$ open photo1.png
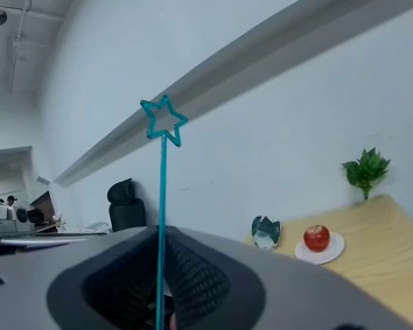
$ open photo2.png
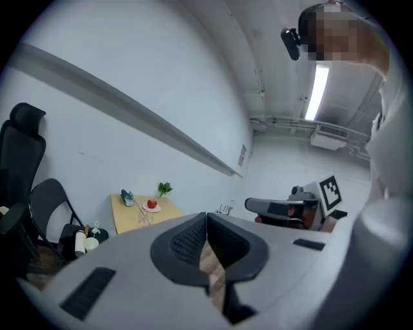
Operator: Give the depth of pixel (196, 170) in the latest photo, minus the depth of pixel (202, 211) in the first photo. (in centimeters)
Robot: 45.0 centimeters.
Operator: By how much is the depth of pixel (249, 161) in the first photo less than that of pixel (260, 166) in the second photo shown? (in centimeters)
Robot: 194.7 centimeters.
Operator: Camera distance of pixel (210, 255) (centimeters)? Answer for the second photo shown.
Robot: 125.3 centimeters.
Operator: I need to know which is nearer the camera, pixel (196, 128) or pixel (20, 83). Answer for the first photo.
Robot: Pixel (196, 128).
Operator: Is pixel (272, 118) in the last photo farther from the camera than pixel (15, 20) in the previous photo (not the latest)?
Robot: Yes.
